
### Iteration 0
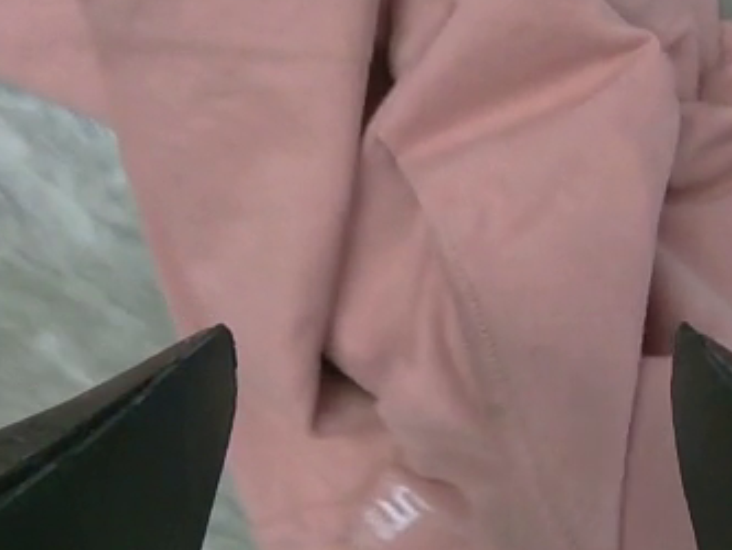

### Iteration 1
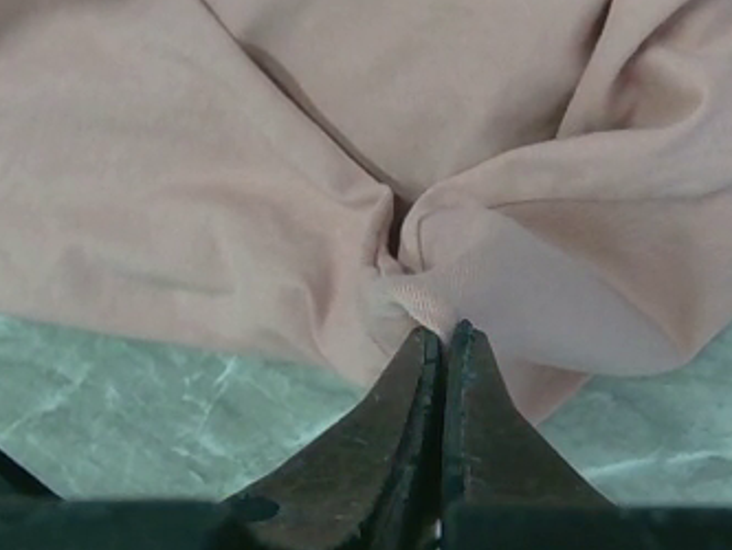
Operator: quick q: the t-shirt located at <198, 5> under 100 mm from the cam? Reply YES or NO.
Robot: NO.
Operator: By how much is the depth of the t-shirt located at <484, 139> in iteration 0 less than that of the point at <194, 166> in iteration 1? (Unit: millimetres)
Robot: 87 mm.
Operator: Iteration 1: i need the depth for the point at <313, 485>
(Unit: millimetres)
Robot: 84 mm.
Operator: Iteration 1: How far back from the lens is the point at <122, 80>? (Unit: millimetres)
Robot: 295 mm.
